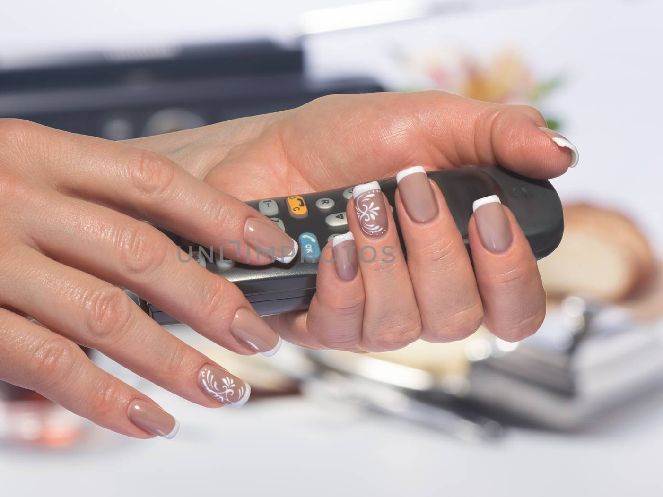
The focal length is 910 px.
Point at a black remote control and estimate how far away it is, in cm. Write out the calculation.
Location: (334, 221)
Endpoints: (140, 300), (552, 188)
Size in the image = √((552 - 140)² + (300 - 188)²) = 427 px
Physical size ≈ 15.5 cm
Depth = focal length × physical size / size in the image = 910 × 15.5 / 427 = 33.0 cm
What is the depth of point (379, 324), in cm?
34.8
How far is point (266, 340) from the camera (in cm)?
31.7
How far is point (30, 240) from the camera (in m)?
0.30
